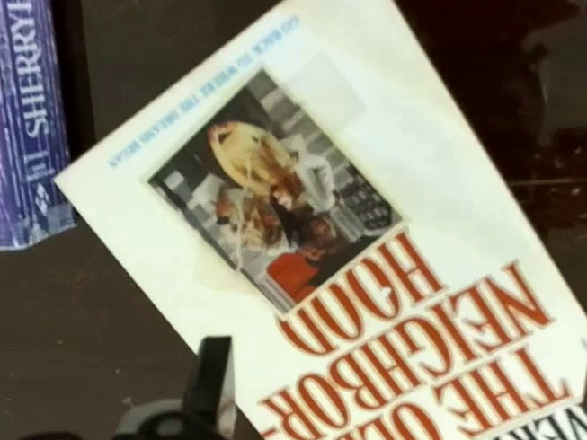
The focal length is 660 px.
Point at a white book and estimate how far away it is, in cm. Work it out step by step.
Pixel: (297, 203)
Endpoints: (241, 409), (514, 200)
Size in pixels = √((514 - 241)² + (409 - 200)²) = 344 px
Actual size ≈ 10.6 cm
Distance = focal length × actual size / size in pixels = 660 × 10.6 / 344 = 20.3 cm
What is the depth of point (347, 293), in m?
0.194
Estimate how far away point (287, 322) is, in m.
0.200
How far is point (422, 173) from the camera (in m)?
0.177
